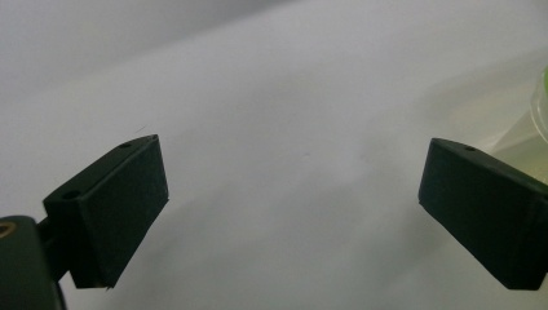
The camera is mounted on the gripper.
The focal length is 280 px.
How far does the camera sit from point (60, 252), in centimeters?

6.0 centimeters

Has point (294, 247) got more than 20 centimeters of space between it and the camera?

no

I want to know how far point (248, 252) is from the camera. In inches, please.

4.3 inches

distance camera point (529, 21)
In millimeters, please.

179 millimeters

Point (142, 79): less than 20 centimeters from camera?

yes

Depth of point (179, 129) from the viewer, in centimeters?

13.4 centimeters

